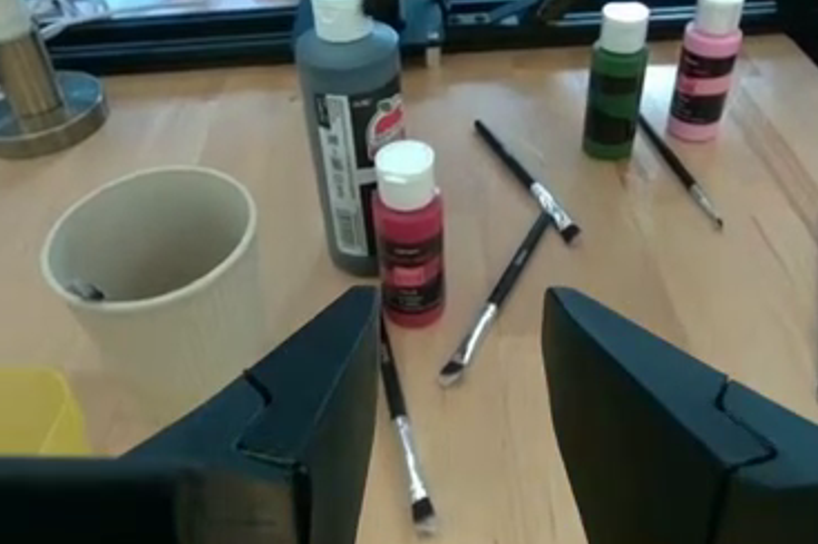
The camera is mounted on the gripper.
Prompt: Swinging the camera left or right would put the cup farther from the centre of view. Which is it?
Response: right

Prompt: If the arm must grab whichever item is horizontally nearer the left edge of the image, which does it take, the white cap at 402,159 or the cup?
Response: the cup

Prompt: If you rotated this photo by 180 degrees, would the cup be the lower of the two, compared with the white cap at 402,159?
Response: no

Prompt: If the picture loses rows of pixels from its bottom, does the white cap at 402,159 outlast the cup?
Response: yes

